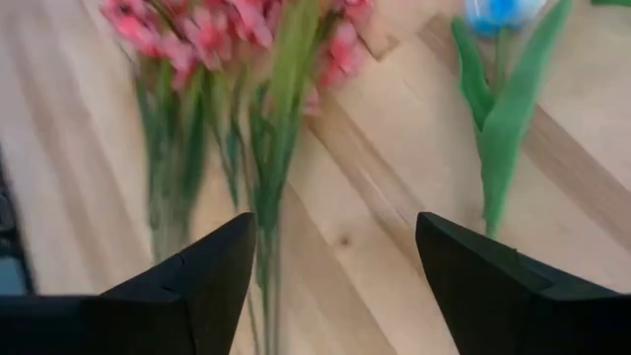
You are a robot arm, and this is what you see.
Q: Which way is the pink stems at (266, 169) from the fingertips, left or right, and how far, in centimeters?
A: My estimate is 4.1 cm left.
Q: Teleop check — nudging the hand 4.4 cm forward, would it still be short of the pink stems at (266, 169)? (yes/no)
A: yes
